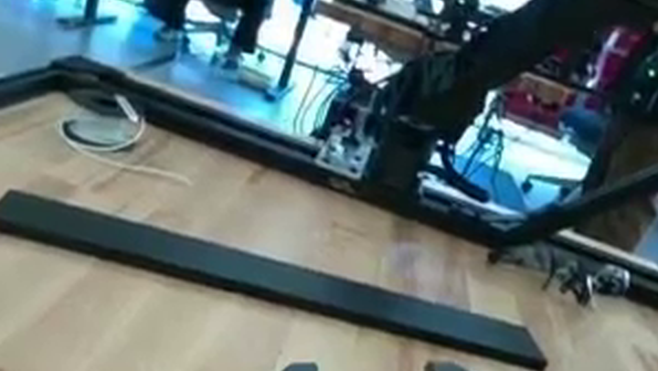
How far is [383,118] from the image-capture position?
73.6 centimetres

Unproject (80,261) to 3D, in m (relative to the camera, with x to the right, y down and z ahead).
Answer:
(-0.156, 0.048, 0.444)

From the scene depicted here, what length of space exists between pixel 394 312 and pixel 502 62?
0.802 ft

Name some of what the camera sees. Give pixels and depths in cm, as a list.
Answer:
- flat black strip (268,274): 49.9 cm

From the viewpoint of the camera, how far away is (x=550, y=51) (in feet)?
1.920

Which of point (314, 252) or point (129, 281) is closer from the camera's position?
point (129, 281)

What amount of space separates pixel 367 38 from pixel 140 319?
172.7 cm

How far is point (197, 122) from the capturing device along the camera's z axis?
75.1cm

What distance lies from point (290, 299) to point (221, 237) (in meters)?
0.092

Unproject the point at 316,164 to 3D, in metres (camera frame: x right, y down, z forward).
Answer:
(-0.013, -0.019, 0.736)

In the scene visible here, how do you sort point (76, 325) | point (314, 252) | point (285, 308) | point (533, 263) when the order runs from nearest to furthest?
1. point (76, 325)
2. point (285, 308)
3. point (314, 252)
4. point (533, 263)

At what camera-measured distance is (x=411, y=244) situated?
0.665 meters

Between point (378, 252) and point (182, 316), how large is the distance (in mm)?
237

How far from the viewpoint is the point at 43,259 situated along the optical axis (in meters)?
0.432

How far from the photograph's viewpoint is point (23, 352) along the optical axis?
0.342 m

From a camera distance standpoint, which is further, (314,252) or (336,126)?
(336,126)

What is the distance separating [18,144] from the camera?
22.72 inches

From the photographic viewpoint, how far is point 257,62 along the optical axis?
3.802 meters
